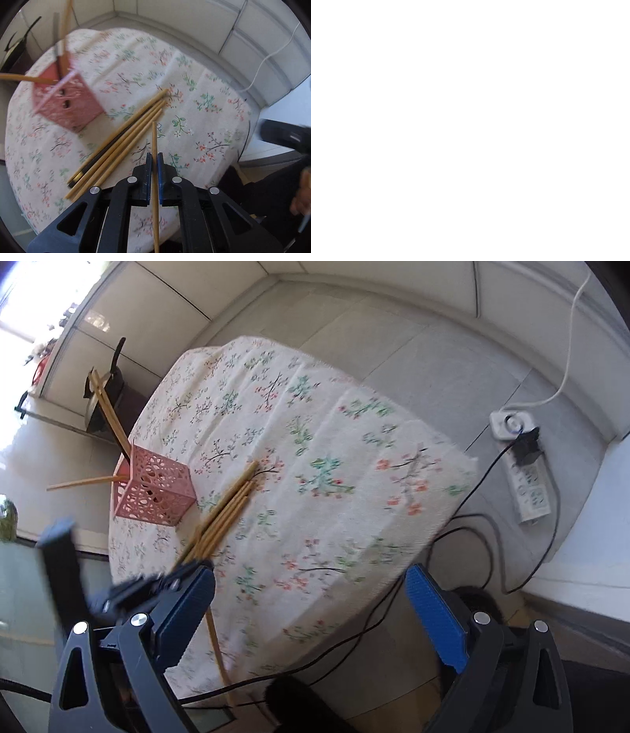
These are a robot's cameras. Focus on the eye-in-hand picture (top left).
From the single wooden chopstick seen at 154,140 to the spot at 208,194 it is eight centimetres.
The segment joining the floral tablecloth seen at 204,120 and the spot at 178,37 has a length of eighty centimetres.
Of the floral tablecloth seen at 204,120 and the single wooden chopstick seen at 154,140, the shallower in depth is the single wooden chopstick.
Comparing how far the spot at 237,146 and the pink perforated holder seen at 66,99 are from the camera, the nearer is the pink perforated holder seen at 66,99.
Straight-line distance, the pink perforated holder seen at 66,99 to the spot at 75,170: eleven centimetres.
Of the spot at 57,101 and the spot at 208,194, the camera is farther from the spot at 57,101.
